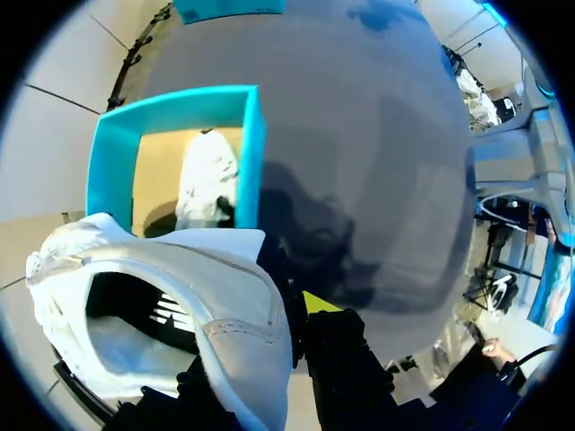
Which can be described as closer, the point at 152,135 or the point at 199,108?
the point at 199,108

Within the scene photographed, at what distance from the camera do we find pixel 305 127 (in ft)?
1.087

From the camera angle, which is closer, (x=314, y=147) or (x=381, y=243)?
(x=314, y=147)

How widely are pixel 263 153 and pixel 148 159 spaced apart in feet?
0.828

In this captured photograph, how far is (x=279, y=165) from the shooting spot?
13.27 inches

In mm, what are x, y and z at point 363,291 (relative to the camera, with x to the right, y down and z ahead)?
(170, 158, 373)

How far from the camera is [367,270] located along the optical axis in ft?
1.208

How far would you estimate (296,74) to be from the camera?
31.7 cm

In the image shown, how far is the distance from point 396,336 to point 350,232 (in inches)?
14.31

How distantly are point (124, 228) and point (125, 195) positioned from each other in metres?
0.072

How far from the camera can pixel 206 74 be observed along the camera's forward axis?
1.002ft

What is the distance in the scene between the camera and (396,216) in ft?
1.177

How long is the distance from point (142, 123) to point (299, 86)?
321 millimetres

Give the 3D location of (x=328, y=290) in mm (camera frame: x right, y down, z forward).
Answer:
(88, 146, 368)

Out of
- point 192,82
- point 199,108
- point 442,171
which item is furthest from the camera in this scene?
point 442,171

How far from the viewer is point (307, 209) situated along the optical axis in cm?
34.8

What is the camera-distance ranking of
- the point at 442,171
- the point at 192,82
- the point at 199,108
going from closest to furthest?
1. the point at 199,108
2. the point at 192,82
3. the point at 442,171

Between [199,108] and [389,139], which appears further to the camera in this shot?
[389,139]

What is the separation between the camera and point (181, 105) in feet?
0.690

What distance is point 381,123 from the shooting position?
33.6 cm

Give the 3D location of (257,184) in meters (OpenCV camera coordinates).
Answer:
(-0.047, -0.057, 0.304)

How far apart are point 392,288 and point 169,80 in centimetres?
73.4

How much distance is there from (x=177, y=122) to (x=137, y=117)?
0.080 metres
